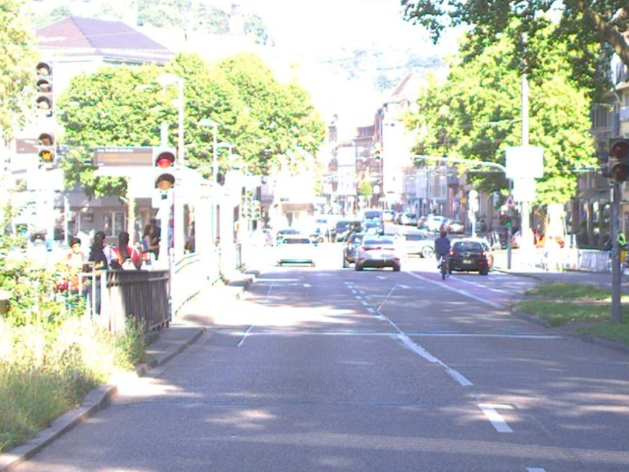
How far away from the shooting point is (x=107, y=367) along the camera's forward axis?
950 inches

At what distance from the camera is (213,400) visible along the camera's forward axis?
77.8 ft

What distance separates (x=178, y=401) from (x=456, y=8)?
40.9 m

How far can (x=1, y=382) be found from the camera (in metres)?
20.0

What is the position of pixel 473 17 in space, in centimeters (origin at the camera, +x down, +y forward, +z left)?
(-539, 6571, -395)

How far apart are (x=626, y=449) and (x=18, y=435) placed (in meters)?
4.40

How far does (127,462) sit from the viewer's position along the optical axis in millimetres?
17670

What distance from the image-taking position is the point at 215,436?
20.0m

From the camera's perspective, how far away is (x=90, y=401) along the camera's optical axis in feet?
71.4

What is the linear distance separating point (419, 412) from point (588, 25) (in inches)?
1904

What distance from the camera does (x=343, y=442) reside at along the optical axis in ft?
63.4

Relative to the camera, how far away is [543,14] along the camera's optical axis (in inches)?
2616

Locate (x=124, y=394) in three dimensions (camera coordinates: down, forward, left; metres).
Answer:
(1.38, 23.35, 1.67)

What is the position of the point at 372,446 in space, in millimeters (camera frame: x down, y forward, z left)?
(1516, 19176, -422)

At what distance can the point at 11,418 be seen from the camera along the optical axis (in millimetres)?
18084
